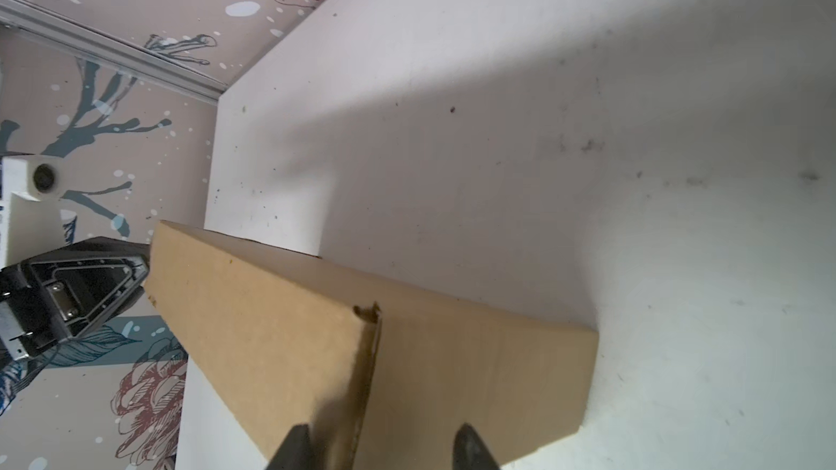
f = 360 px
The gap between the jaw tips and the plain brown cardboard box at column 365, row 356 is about 0.03 metres.
